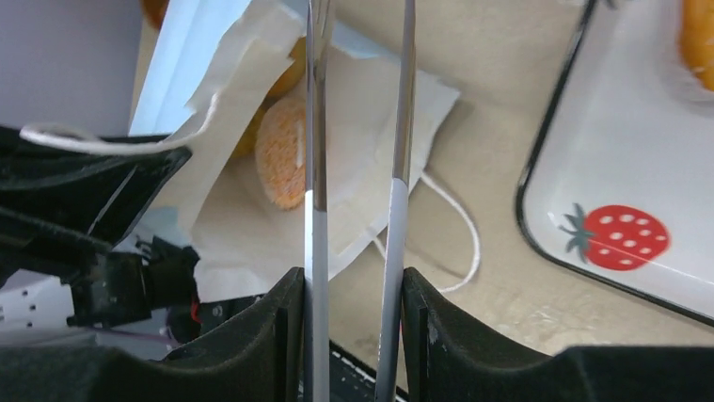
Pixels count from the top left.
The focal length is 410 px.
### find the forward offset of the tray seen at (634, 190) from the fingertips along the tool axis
110 mm

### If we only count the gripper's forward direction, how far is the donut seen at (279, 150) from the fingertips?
240 mm

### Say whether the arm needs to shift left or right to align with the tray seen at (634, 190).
right

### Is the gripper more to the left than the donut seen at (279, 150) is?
no

